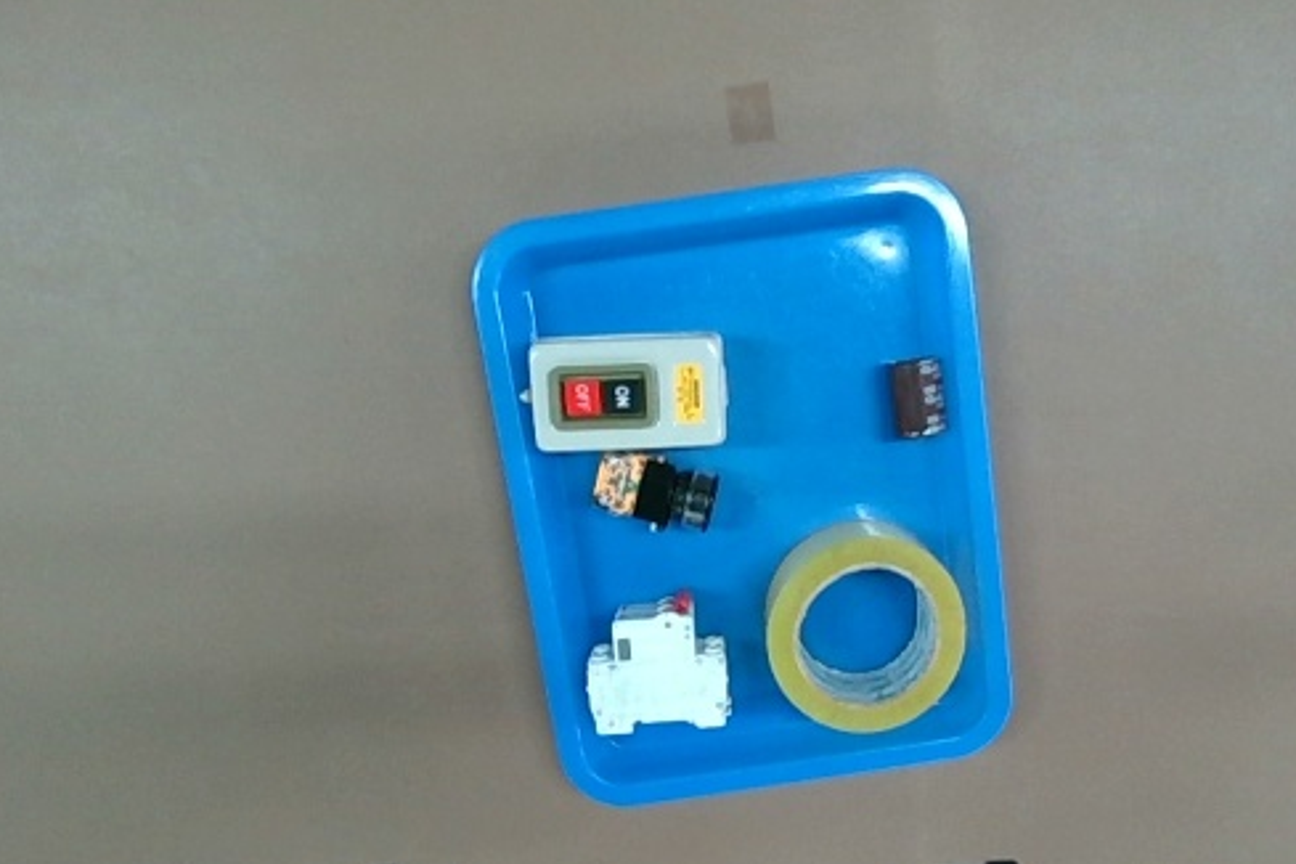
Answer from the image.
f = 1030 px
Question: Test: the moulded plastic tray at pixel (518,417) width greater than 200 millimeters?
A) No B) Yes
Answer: B

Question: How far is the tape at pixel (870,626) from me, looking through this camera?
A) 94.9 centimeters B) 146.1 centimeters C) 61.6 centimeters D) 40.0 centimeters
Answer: C

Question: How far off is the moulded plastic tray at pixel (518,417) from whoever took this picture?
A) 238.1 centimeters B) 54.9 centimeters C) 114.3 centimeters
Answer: B

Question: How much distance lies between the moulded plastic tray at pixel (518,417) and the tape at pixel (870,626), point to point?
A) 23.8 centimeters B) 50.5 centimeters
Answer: A

